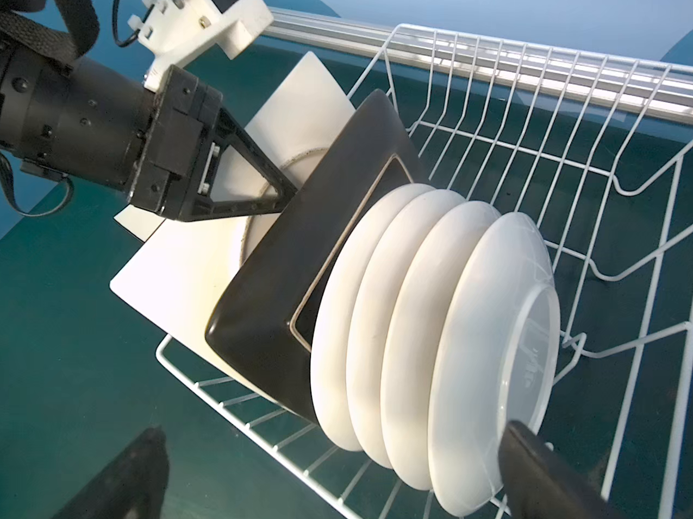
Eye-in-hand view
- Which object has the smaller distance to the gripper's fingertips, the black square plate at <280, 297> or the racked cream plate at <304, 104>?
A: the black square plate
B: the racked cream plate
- A
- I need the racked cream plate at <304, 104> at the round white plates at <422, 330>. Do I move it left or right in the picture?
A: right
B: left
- A
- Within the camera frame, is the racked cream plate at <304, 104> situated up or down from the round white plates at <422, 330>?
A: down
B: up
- B
